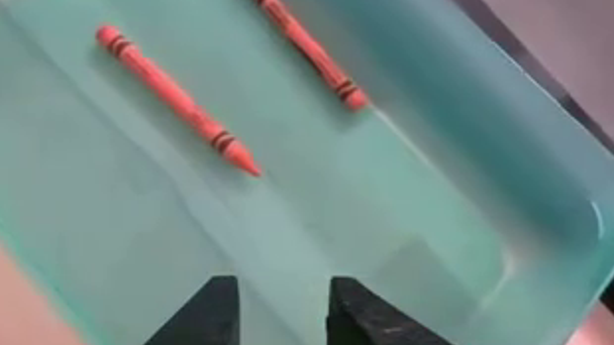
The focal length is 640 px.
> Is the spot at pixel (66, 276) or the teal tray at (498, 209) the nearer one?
the spot at pixel (66, 276)
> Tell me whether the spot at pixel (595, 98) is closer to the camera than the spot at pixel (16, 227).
no
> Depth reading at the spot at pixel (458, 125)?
approximately 0.299m
